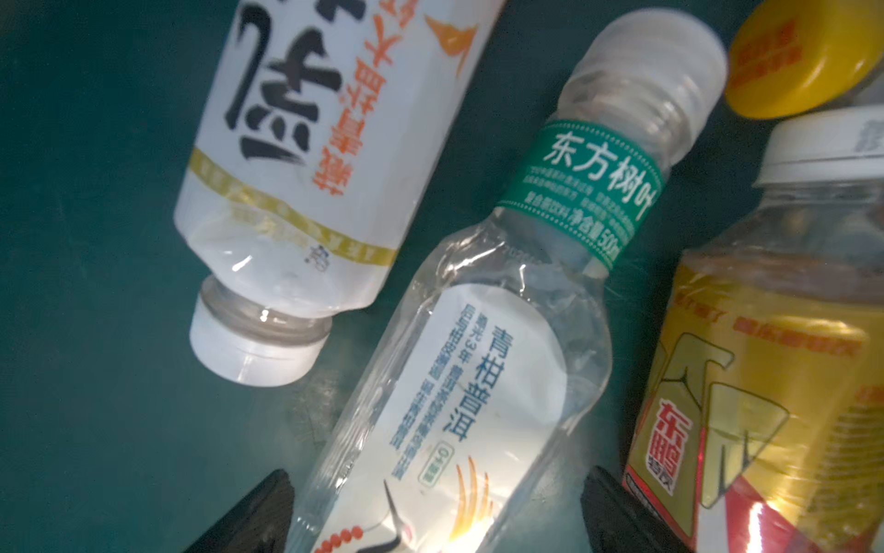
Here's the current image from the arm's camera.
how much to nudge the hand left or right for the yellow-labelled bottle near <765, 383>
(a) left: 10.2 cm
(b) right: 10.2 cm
b
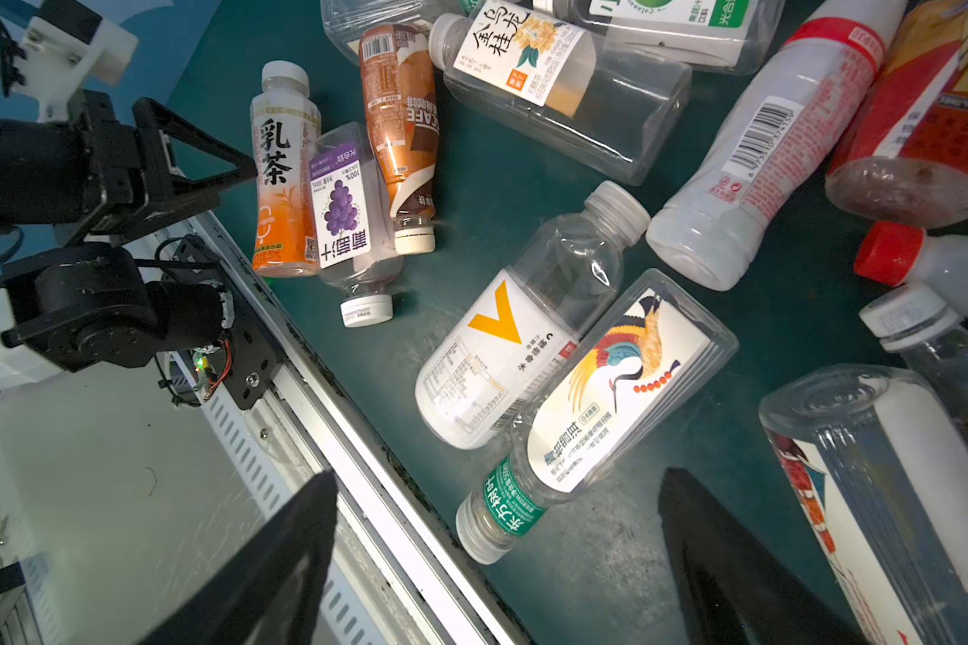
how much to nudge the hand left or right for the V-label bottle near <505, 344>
Right: 1.1 cm.
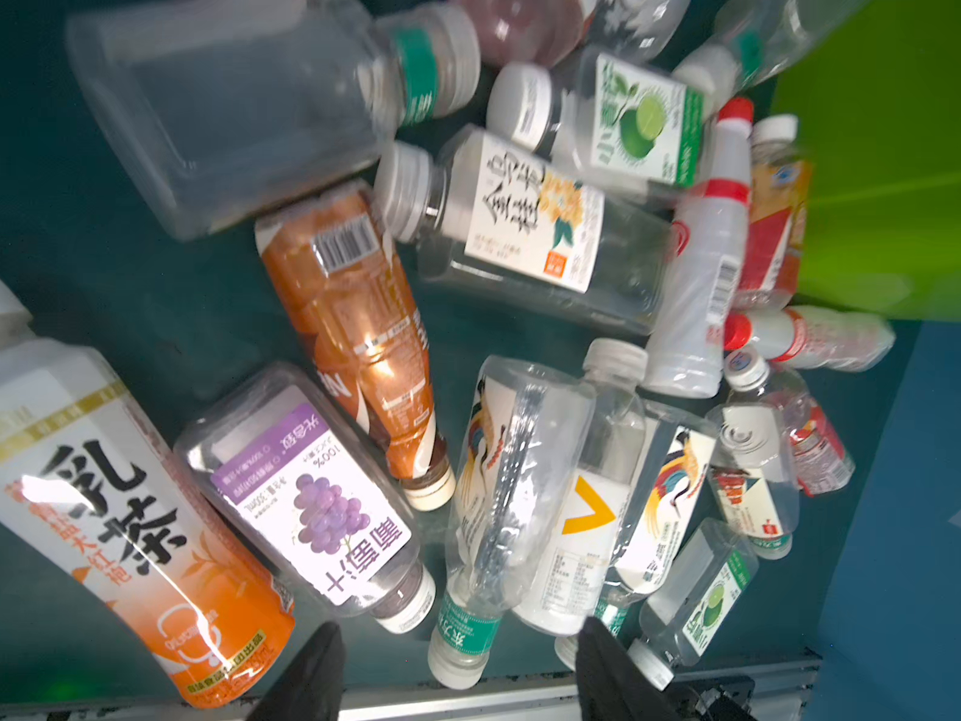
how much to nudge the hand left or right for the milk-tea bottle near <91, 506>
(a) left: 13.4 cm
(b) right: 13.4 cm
a
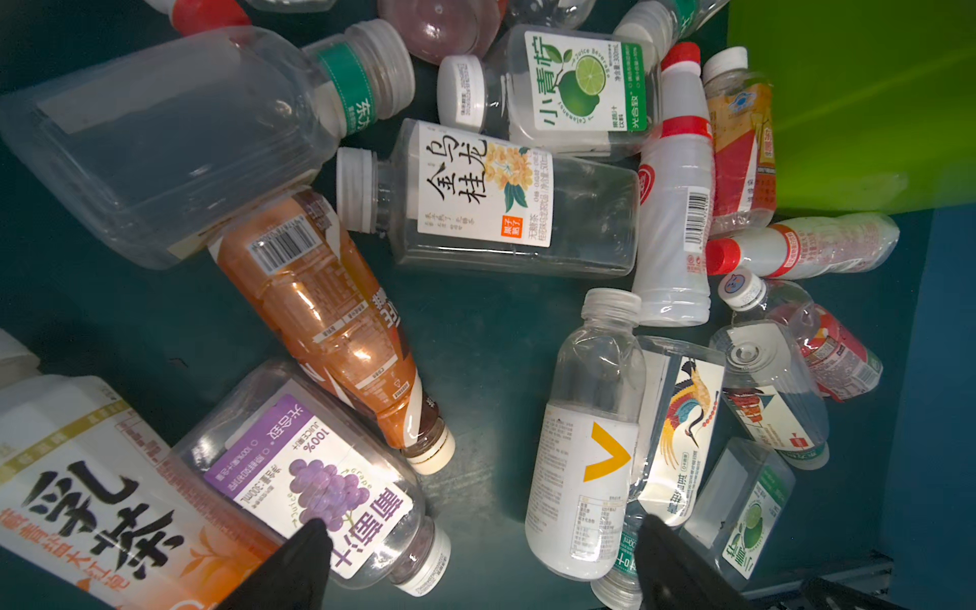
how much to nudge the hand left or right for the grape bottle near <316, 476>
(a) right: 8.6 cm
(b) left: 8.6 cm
b
